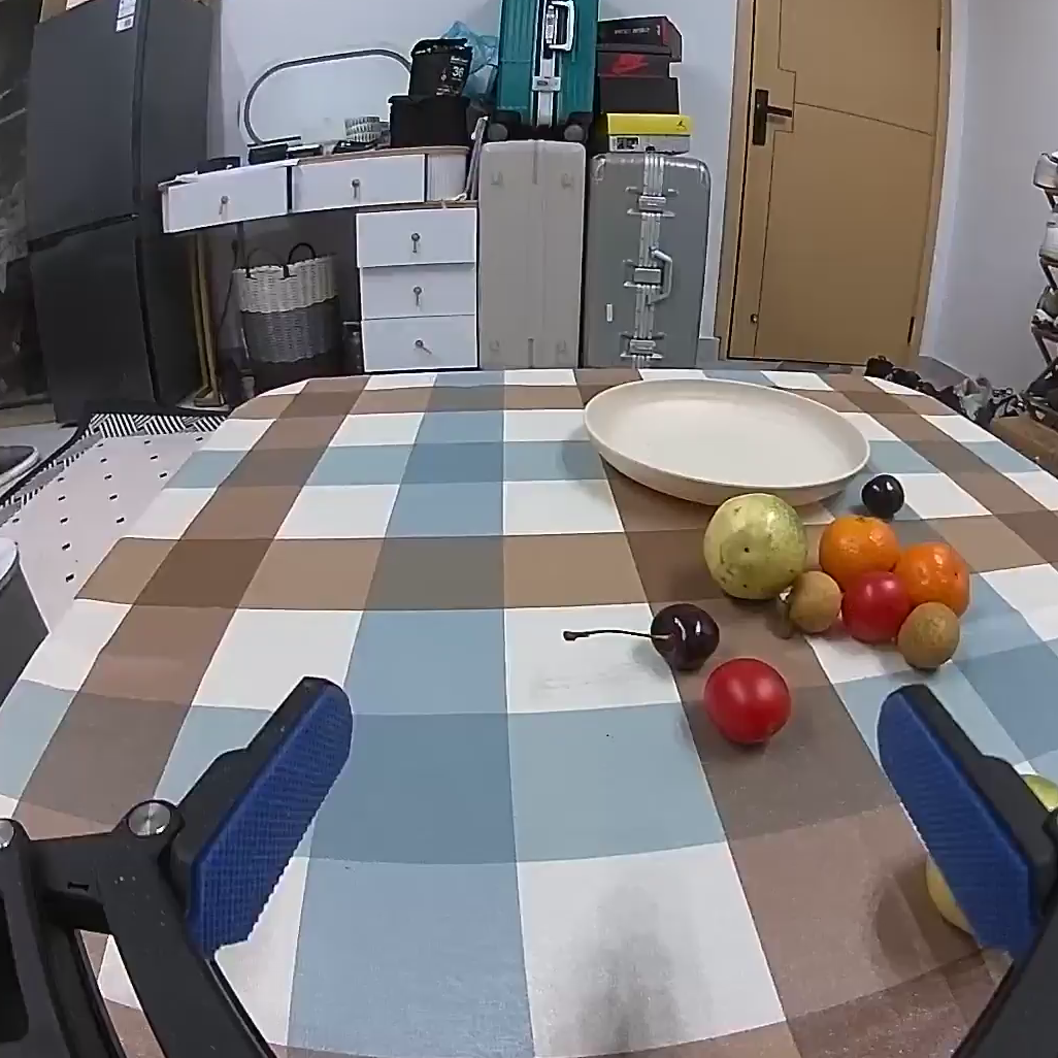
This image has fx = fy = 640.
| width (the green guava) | 48 millimetres |
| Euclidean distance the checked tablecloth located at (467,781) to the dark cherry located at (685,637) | 101 millimetres |
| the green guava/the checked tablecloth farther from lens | the green guava |
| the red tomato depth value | 208 millimetres |
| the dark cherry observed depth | 246 millimetres |
